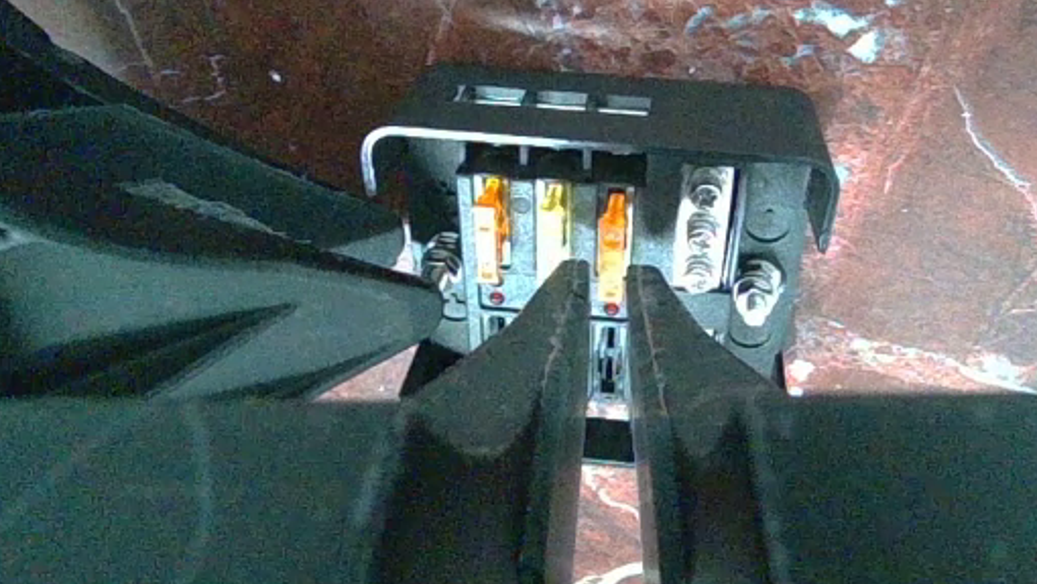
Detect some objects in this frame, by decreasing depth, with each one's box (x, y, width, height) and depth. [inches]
- round metal object: [732, 258, 51, 88], 6.5 in
- round metal object: [683, 252, 35, 41], 6.3 in
- round metal object: [687, 212, 33, 40], 6.1 in
- yellow blade fuse: [596, 191, 32, 112], 6.1 in
- yellow blade fuse: [537, 181, 32, 100], 6.0 in
- yellow blade fuse: [472, 177, 36, 108], 5.9 in
- round metal object: [689, 171, 33, 39], 5.9 in

